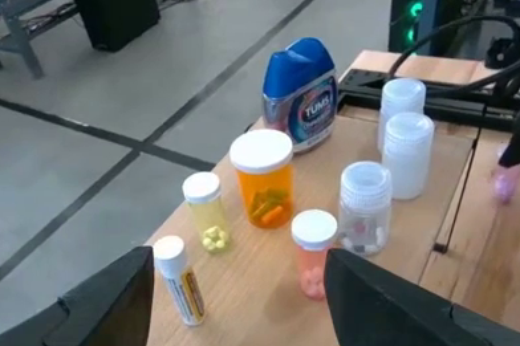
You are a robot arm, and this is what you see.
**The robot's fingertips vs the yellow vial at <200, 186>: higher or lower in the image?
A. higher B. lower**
B

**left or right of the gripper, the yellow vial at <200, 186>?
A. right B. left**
B

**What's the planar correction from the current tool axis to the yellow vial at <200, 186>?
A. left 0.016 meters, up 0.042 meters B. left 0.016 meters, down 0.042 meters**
B

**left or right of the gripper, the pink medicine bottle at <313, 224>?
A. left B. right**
B

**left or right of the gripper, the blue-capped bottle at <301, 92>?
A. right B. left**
A

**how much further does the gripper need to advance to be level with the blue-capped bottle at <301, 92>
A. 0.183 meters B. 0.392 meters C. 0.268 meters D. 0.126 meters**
C

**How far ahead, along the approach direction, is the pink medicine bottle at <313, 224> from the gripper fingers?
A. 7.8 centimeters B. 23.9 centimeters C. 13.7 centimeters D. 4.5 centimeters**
C

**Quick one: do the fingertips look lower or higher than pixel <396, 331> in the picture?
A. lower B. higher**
B

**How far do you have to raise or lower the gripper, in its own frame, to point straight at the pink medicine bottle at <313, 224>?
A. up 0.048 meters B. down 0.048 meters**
B

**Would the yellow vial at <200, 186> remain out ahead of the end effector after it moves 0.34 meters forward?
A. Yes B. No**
B

